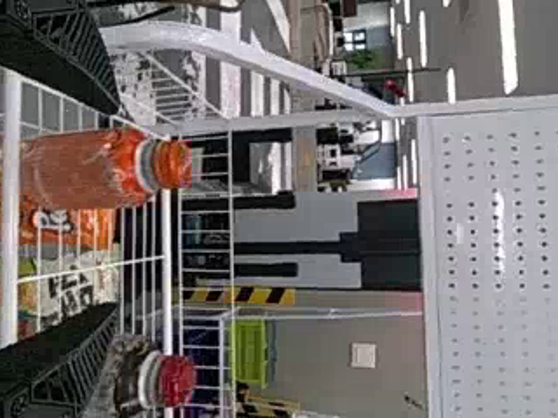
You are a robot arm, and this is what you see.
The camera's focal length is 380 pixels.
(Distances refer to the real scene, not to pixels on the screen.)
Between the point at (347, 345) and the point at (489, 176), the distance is 174 cm.
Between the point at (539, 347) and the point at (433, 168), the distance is 24 cm.
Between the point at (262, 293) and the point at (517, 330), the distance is 177 cm.
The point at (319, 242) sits 139 cm from the camera.
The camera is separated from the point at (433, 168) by 46 cm.
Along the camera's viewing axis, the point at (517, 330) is 44 cm out.
